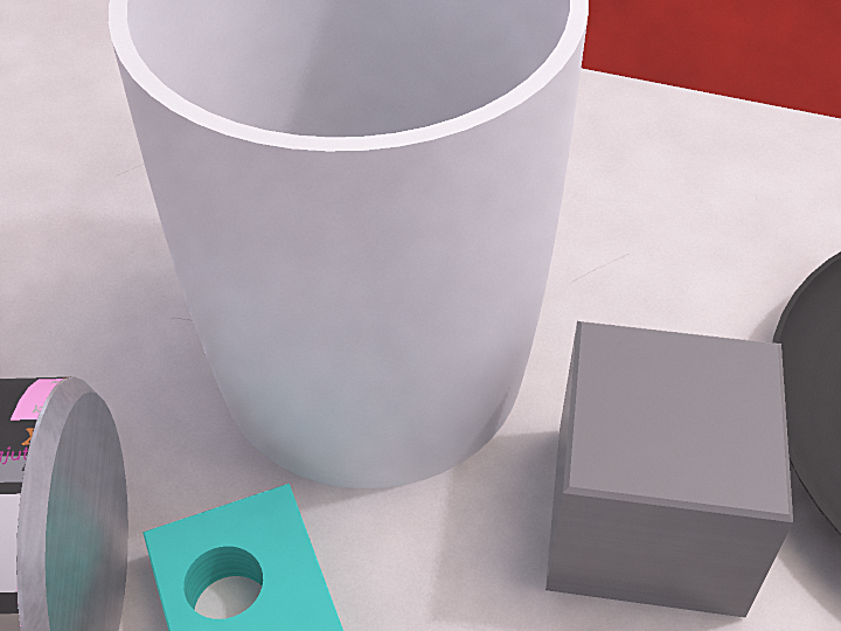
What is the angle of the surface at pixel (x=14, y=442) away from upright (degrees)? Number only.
87

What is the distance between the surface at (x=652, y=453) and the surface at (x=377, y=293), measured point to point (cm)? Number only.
8.4

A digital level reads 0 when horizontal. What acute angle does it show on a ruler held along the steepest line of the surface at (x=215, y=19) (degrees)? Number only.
90

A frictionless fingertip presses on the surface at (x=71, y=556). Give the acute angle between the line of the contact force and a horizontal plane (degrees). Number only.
0

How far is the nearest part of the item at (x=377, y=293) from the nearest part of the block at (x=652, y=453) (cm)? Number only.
1.2

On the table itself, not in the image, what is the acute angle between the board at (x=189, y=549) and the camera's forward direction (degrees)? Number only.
21

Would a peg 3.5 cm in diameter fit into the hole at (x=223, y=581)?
no

